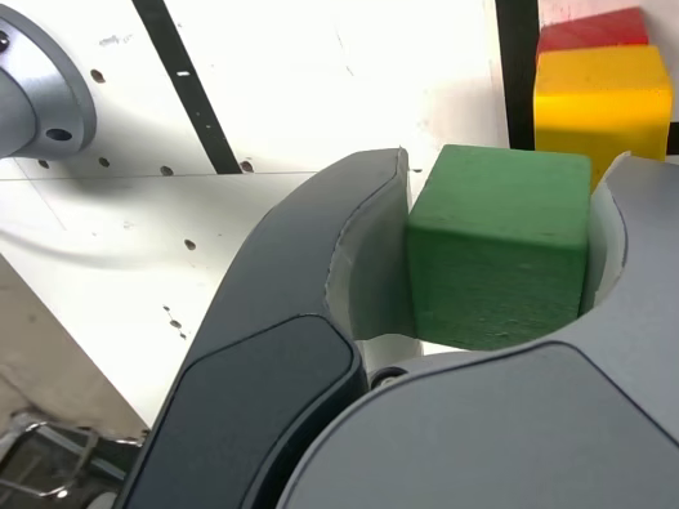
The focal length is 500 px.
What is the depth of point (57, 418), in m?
2.822
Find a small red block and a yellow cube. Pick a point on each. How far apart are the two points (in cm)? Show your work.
Small red block: at (613, 28), depth ≈ 19.8 cm
Yellow cube: at (602, 99), depth ≈ 15.3 cm
Difference in the image plane ≈ 4.3 cm
Depth difference = 19.8 - 15.3 = 4.5 cm
Distance = √(difference in the image plane² + depth difference²) = √(4.3² + 4.5²) = 6.2 cm
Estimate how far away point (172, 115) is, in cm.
30.6
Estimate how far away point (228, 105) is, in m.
0.291
